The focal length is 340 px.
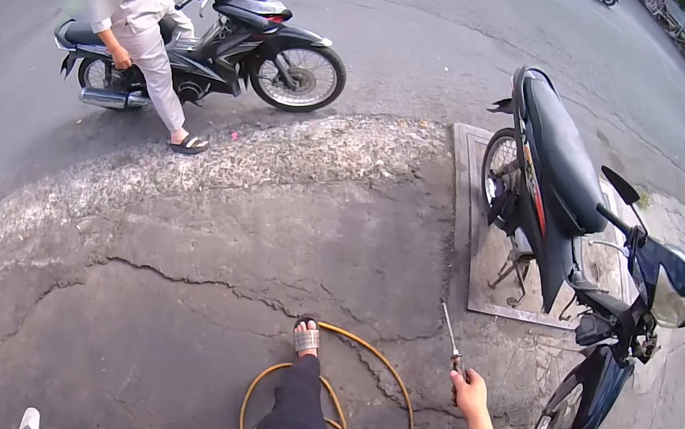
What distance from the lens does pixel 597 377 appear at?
0.802 meters

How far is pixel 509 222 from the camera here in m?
1.415

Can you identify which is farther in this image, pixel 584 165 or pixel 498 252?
pixel 498 252

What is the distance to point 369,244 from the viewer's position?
1.653 m

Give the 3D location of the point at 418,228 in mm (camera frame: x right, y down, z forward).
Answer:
(401, 70, 1737)

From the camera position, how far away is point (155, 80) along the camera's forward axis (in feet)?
4.632

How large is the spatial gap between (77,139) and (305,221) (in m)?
1.641

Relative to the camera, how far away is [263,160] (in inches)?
68.95

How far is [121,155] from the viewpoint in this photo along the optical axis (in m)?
1.699

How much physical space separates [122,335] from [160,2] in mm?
1659

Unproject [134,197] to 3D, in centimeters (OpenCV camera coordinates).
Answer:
(-108.8, -11.3, 152.9)

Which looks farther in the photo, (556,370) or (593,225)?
(556,370)

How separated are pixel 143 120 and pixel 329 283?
1.640m

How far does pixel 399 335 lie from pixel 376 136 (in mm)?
1155

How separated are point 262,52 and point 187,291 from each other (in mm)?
1248

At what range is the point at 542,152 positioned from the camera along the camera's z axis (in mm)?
1170

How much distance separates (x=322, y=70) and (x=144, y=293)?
1.533 metres

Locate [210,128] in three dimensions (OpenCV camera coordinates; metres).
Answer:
(-0.792, -0.546, 1.907)

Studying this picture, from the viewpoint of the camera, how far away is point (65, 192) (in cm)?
148.1

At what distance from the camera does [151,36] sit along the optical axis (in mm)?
1294

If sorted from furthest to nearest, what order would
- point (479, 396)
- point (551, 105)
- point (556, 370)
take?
1. point (556, 370)
2. point (551, 105)
3. point (479, 396)

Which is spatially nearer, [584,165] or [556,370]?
[584,165]

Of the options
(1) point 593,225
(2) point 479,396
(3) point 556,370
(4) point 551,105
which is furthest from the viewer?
(3) point 556,370
